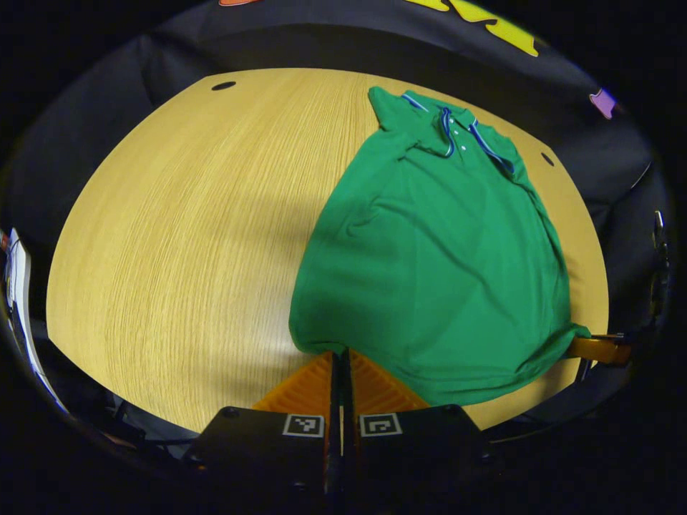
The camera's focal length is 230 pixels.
What distance separates the wooden table at [173, 236] from the camera?
=> 19.4 cm or so.
What distance separates the point at [326, 153] from the camera?
=> 26.6 cm or so.
What distance separates the point at [308, 96] from the camera?
=> 33.2 cm or so.
What distance separates the point at [202, 226] from the camera?
=> 20.4 cm or so.
What distance separates the point at [160, 180] from the camera?
=> 22.0 cm or so.
What distance separates the point at [222, 155] from the camera?
=> 24.8 cm or so.
The point at [282, 337] — depth?
=> About 17.9 cm from the camera.
How far is the point at [153, 220] from me, looking through this camera?
=> The camera is 19.6 cm from the point at [153, 220].
